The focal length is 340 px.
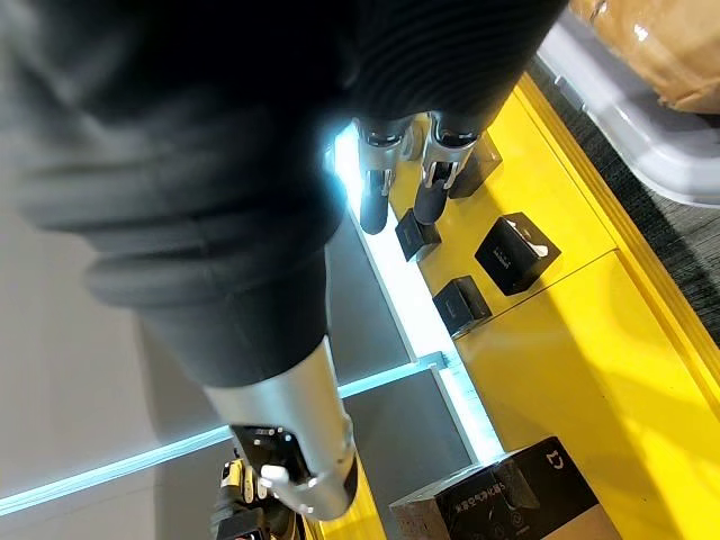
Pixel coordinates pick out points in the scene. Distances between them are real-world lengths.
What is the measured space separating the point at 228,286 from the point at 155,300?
0.044ft

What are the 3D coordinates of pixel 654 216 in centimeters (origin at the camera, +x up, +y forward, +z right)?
(10.3, 54.0, 48.3)

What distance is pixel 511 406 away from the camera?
26.55 inches

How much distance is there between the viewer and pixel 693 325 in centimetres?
44.4

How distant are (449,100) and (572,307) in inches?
20.83

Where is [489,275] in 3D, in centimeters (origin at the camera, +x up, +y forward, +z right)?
(1.2, 61.5, 25.1)

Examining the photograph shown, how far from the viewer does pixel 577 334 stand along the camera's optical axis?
0.508 meters

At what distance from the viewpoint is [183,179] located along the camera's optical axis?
0.157ft

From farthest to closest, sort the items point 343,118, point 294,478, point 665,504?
point 665,504, point 294,478, point 343,118

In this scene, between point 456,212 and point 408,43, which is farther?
point 456,212

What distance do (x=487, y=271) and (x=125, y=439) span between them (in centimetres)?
95.3

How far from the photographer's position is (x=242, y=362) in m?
0.074

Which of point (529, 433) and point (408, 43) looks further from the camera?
point (529, 433)

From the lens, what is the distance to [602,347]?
480 millimetres

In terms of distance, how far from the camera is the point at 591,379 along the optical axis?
50.6 cm

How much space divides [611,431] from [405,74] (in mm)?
620

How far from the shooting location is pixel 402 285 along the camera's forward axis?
99.2 cm

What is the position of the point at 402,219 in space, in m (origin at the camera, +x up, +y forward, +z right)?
(0.147, 0.810, 0.123)

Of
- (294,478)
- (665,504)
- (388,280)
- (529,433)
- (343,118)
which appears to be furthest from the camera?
(388,280)

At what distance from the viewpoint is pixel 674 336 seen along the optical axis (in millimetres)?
431

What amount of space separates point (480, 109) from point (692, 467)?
574 mm

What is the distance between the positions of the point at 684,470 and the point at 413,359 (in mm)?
659

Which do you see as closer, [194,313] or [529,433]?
[194,313]
